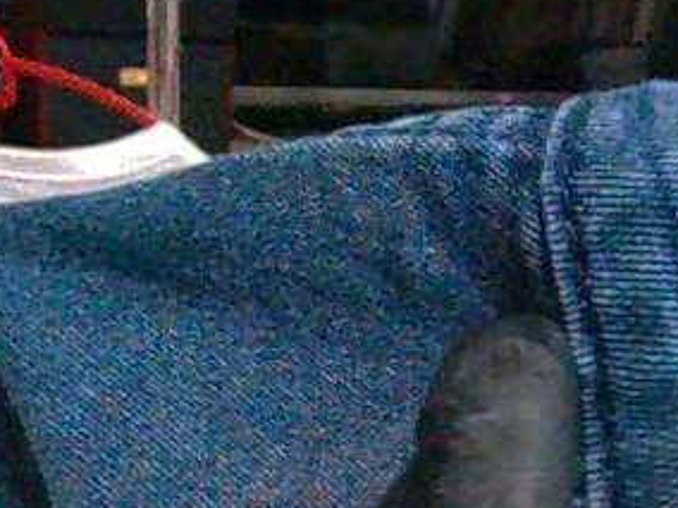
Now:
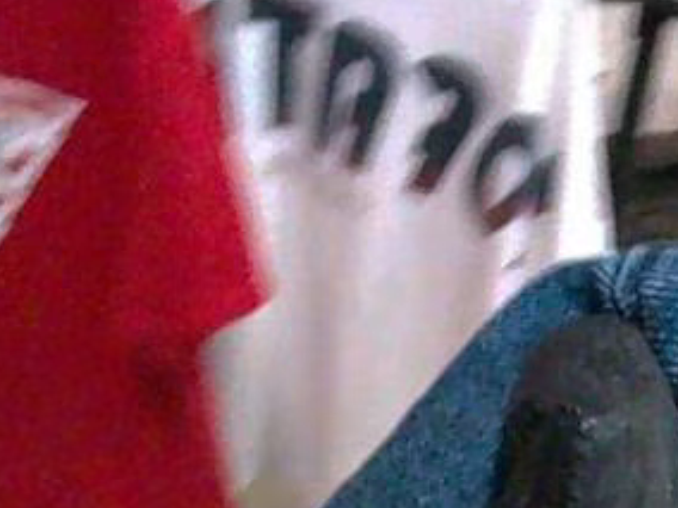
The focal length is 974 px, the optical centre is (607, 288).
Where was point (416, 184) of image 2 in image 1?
hidden
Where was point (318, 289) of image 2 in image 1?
out of view
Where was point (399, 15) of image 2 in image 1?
hidden
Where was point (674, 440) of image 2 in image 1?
on the gripper
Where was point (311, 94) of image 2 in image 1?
out of view
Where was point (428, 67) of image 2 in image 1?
hidden
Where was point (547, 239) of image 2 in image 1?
hidden
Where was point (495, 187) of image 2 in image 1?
hidden
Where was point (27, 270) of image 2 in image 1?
out of view
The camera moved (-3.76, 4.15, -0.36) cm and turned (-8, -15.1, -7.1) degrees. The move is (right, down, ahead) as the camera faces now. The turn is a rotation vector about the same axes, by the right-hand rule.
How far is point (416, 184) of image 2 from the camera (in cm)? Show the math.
Same point in image 1: hidden, so can't triangulate
Depth ~ 68.6 cm
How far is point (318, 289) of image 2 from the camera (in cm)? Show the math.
Same point in image 1: out of view, so can't triangulate
Depth ~ 74.2 cm
